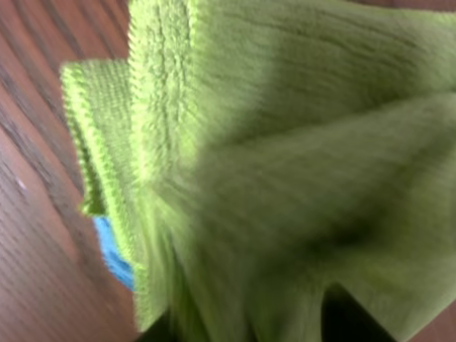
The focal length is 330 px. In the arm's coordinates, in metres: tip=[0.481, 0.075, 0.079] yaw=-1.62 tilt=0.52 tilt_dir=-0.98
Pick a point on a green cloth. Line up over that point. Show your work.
Green cloth: pixel (314, 137)
Going straight down, the gripper lands at: (193, 222)
Gap right in the image ≈ 0.071 m
Gap up in the image ≈ 0.045 m
Image right, in the arm's axes = (cos(yaw), sin(yaw)) = (cos(-1.62), sin(-1.62)) = (-0.049, -0.999)
Image up, in the arm's axes = (-sin(yaw), cos(yaw)) = (0.999, -0.049)
Move = gap right × image right + gap up × image up = 0.071 × (-0.049, -0.999) + 0.045 × (0.999, -0.049) = (0.041, -0.073) m
New position = tip + move = (0.481, 0.075) + (0.041, -0.073) = (0.522, 0.002) m
Distance to move = √(0.041² + (-0.073)²) = 0.084 m
Lined up before moving (within 0.02 m)? 0.084 ≥ 0.02, so no
